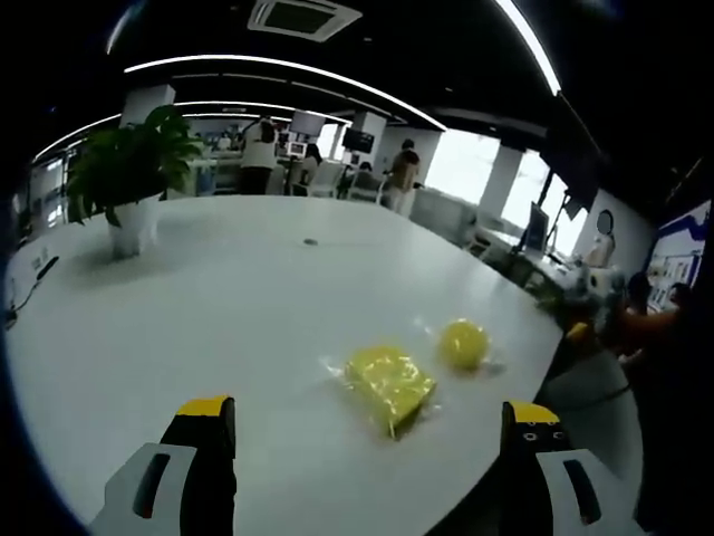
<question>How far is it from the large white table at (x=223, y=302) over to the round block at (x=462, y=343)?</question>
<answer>369 millimetres</answer>
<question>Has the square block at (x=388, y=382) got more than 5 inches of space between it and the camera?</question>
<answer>Yep</answer>
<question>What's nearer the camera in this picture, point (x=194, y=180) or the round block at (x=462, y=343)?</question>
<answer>The round block at (x=462, y=343)</answer>
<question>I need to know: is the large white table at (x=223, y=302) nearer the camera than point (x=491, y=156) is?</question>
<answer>Yep</answer>
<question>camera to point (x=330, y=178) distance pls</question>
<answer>2569 millimetres</answer>
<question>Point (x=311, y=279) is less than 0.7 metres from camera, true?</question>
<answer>Yep</answer>
